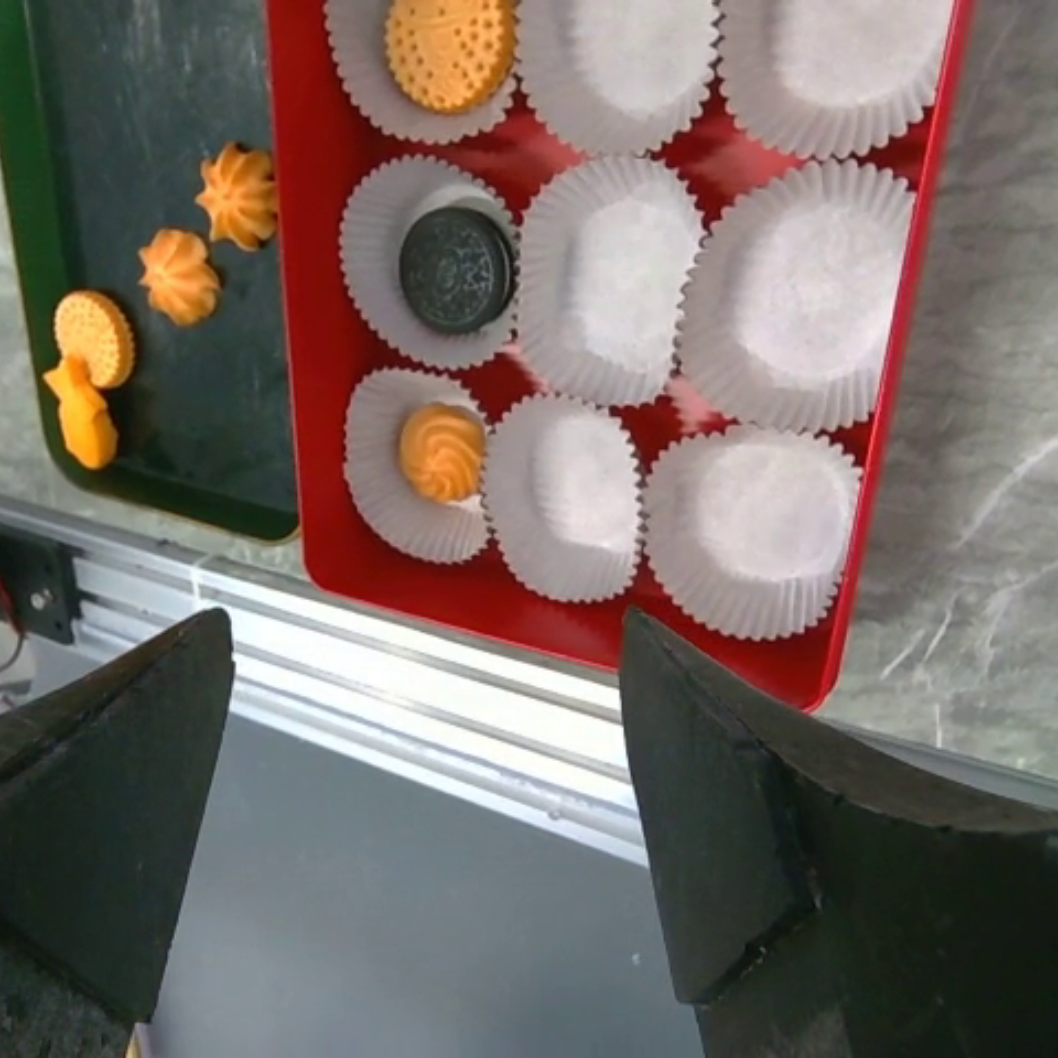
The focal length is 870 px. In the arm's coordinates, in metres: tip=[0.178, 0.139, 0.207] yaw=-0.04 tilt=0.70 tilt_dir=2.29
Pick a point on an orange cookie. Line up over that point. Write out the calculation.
Orange cookie: at (450, 49)
Spot straight below the gripper: (697, 410)
Error right in the image ~ -0.100 m
Error up in the image ~ 0.113 m
Image right, in the arm's axes = (cos(yaw), sin(yaw)) = (cos(-0.04), sin(-0.04)) = (0.999, -0.040)
Image up, in the arm's axes = (-sin(yaw), cos(yaw)) = (0.040, 0.999)
Move = error right * image right + error up * image up = -0.100 * (0.999, -0.040) + 0.113 * (0.040, 0.999) = (-0.095, 0.117) m
Target = tip + move = (0.178, 0.139) + (-0.095, 0.117) = (0.083, 0.256) m
Distance to move = sqrt((-0.095)**2 + 0.117**2) = 0.151 m
Lined up before moving (within 0.02 m)? 0.151 >= 0.02, so no
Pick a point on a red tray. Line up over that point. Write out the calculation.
Red tray: at (329, 148)
Spot straight below the gripper: (697, 410)
Error right in the image ~ -0.139 m
Error up in the image ~ 0.081 m
Image right, in the arm's axes = (cos(yaw), sin(yaw)) = (cos(-0.04), sin(-0.04)) = (0.999, -0.040)
Image up, in the arm's axes = (-sin(yaw), cos(yaw)) = (0.040, 0.999)
Move = error right * image right + error up * image up = -0.139 * (0.999, -0.040) + 0.081 * (0.040, 0.999) = (-0.136, 0.086) m
Target = tip + move = (0.178, 0.139) + (-0.136, 0.086) = (0.042, 0.225) m
Distance to move = sqrt((-0.136)**2 + 0.086**2) = 0.161 m
Lined up before moving (within 0.02 m)? 0.161 >= 0.02, so no
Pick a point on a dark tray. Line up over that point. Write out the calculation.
Dark tray: at (117, 93)
Spot straight below the gripper: (697, 410)
Error right in the image ~ -0.280 m
Error up in the image ~ 0.107 m
Image right, in the arm's axes = (cos(yaw), sin(yaw)) = (cos(-0.04), sin(-0.04)) = (0.999, -0.040)
Image up, in the arm's axes = (-sin(yaw), cos(yaw)) = (0.040, 0.999)
Move = error right * image right + error up * image up = -0.280 * (0.999, -0.040) + 0.107 * (0.040, 0.999) = (-0.275, 0.118) m
Target = tip + move = (0.178, 0.139) + (-0.275, 0.118) = (-0.097, 0.257) m
Distance to move = sqrt((-0.275)**2 + 0.118**2) = 0.299 m
Lined up before moving (within 0.02 m)? 0.299 >= 0.02, so no
